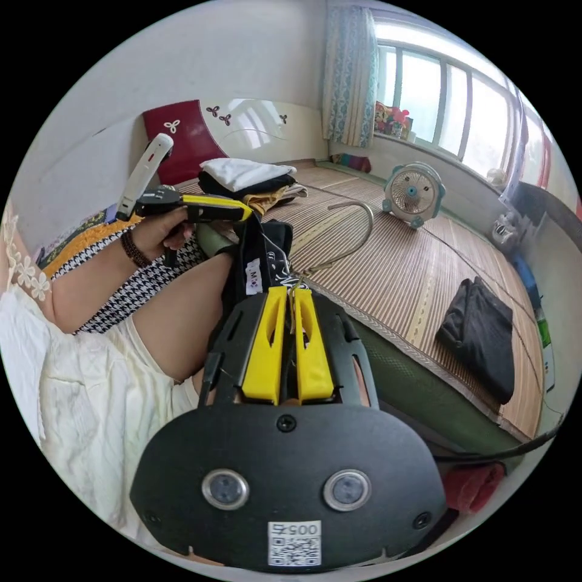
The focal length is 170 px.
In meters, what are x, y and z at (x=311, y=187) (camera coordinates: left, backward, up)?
(-0.128, -1.045, 0.749)

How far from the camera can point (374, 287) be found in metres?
0.47

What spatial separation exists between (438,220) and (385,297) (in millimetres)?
1059

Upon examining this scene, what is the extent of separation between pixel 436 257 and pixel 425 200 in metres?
0.33

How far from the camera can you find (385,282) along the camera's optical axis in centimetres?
48.5

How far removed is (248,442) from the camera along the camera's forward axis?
1.55 inches

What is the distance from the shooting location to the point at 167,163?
0.66 meters

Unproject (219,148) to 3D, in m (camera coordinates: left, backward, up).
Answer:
(0.509, -0.845, 1.006)

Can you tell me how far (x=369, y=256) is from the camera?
0.56 metres

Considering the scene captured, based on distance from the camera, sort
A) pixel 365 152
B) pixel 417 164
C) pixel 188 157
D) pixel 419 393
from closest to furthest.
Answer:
pixel 419 393, pixel 417 164, pixel 188 157, pixel 365 152

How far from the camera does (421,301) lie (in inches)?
17.30

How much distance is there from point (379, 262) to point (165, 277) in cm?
86.4

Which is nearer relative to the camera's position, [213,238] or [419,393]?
[419,393]

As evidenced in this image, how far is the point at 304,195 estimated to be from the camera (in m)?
0.79

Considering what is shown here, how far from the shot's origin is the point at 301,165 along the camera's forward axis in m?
1.46

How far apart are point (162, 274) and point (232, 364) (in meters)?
0.77

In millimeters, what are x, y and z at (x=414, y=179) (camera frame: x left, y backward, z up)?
(-636, -636, 603)

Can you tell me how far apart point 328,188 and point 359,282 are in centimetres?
91.0

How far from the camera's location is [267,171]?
0.64 m

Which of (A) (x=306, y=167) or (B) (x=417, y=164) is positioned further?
(A) (x=306, y=167)

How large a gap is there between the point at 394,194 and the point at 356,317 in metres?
0.80

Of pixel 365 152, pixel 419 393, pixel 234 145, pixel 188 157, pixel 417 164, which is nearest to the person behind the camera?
pixel 419 393

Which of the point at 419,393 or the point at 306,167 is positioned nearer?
the point at 419,393
